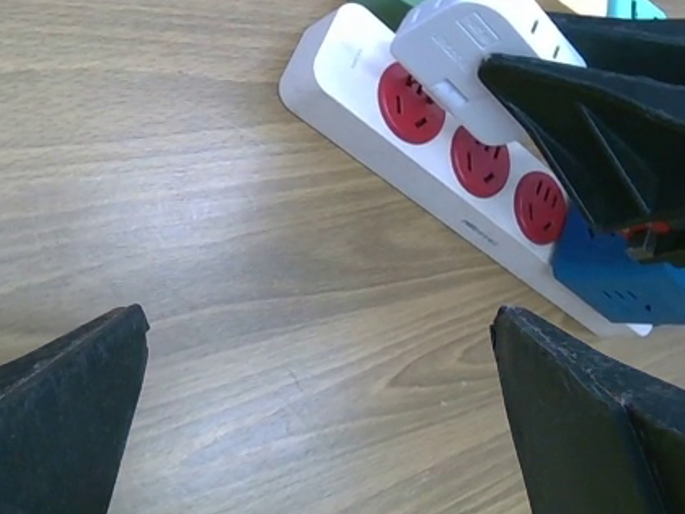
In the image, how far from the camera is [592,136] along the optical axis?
218mm

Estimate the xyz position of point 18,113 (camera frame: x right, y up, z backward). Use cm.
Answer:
(-11.0, 4.9, -21.6)

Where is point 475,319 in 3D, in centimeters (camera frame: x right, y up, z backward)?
(6.8, -3.2, -32.5)

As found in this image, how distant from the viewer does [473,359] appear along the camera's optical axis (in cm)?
32.2

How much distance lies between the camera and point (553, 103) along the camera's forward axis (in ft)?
0.71

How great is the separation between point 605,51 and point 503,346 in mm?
133

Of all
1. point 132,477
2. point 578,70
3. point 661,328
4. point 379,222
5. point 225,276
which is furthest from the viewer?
point 661,328

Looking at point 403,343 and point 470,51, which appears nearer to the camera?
point 470,51

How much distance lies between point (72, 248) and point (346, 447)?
0.14 metres

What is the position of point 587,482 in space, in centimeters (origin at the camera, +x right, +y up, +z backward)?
(3.7, -3.4, -9.6)

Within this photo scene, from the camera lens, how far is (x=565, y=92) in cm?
20.9

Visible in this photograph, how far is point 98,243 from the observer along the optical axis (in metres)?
0.23

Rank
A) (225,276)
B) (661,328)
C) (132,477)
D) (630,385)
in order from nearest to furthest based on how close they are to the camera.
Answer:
(630,385) → (132,477) → (225,276) → (661,328)

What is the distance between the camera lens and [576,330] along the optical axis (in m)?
0.37

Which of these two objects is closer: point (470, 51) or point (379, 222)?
point (470, 51)

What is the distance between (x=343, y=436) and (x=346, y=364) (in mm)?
31

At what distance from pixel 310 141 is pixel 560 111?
10.8cm

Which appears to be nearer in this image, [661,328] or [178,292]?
[178,292]

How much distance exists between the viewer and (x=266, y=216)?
0.27 m

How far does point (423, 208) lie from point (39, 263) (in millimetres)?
173

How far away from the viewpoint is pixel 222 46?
0.26 metres

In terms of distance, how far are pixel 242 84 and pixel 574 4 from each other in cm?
14.4

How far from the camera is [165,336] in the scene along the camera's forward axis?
0.24m
